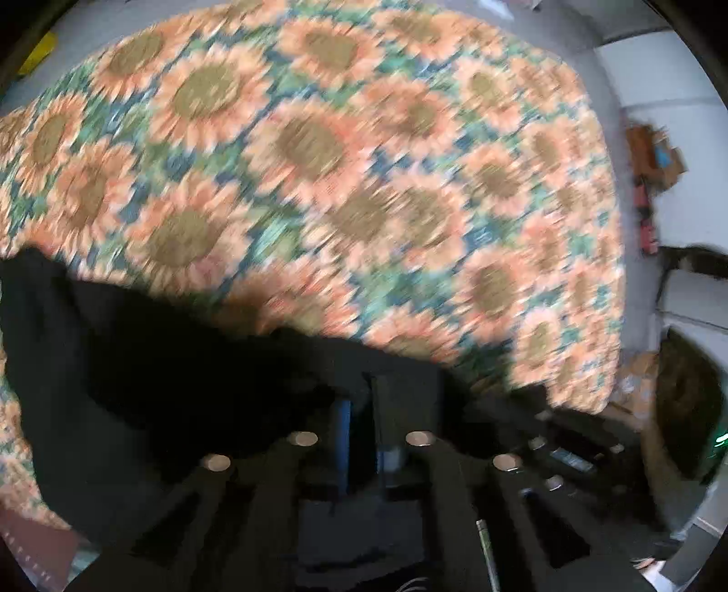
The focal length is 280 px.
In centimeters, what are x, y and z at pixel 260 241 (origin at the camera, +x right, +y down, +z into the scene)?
(-5.9, -4.2, 15.4)

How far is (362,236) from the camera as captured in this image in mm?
173

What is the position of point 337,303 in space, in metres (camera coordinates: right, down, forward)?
(-0.014, -0.006, 0.174)

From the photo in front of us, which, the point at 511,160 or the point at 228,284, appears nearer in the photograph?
the point at 228,284

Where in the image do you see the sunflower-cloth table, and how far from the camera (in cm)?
[364, 160], 16.9 cm

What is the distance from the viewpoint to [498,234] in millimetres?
208

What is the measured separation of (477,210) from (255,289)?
17.5 cm

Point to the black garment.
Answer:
(137, 387)

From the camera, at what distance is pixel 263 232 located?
0.506ft

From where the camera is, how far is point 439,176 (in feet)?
0.616

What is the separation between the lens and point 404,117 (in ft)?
0.565

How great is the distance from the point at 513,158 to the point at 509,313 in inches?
5.89

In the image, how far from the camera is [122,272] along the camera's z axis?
0.128 metres

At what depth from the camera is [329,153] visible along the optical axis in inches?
6.37

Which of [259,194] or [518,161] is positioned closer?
[259,194]

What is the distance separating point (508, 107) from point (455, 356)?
0.840 ft

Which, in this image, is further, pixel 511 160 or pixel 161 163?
pixel 511 160

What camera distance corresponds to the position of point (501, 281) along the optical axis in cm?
21.4

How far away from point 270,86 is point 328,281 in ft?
0.471
